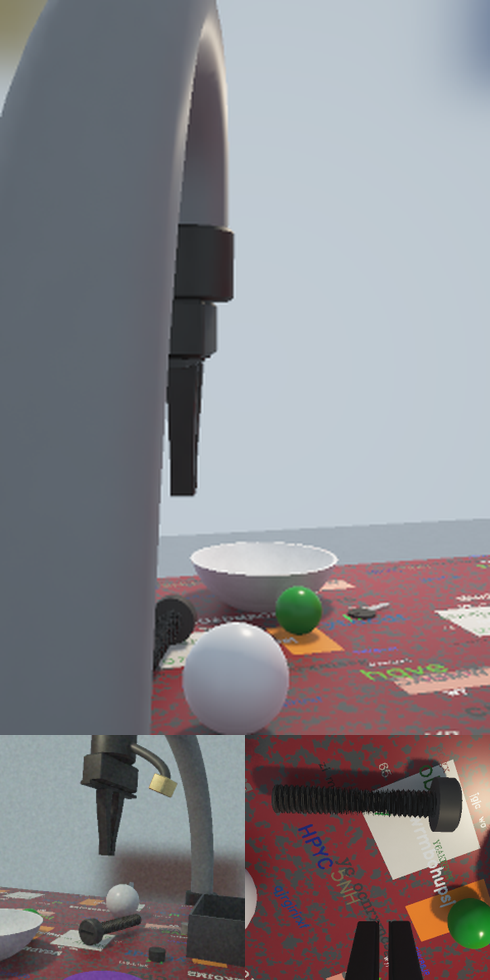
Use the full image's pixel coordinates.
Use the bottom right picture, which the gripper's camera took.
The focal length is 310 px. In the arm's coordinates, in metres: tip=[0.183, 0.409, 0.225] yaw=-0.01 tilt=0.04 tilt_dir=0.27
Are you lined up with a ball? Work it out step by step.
Ball: at (472, 923)
Spot straight below the gripper: (377, 814)
Error right in the picture: about 0.072 m
Error up in the picture: about -0.076 m
Picture right, in the arm's axes = (cos(yaw), sin(yaw)) = (cos(-0.01), sin(-0.01)) = (1.000, -0.010)
Picture up, in the arm's axes = (-sin(yaw), cos(yaw)) = (0.010, 1.000)
Move = error right * picture right + error up * picture up = 0.072 * (1.000, -0.010) + (-0.076) * (0.010, 1.000) = (0.071, -0.077) m
New position = tip + move = (0.183, 0.409) + (0.071, -0.077) = (0.254, 0.332) m
Distance to move = sqrt(0.071^2 + (-0.077)^2) = 0.105 m
Lined up (within 0.02 m)? 0.105 >= 0.02, so no
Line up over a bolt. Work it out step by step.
Bolt: at (403, 802)
Spot straight below the gripper: (377, 814)
Error right in the picture: about 0.017 m
Error up in the picture: about 0.018 m
Picture right, in the arm's axes = (cos(yaw), sin(yaw)) = (cos(-0.01), sin(-0.01)) = (1.000, -0.010)
Picture up, in the arm's axes = (-sin(yaw), cos(yaw)) = (0.010, 1.000)
Move = error right * picture right + error up * picture up = 0.017 * (1.000, -0.010) + 0.018 * (0.010, 1.000) = (0.017, 0.018) m
New position = tip + move = (0.183, 0.409) + (0.017, 0.018) = (0.200, 0.427) m
Distance to move = sqrt(0.017^2 + 0.018^2) = 0.025 m
Lined up to begin with (within 0.02 m)? 0.025 >= 0.02, so no
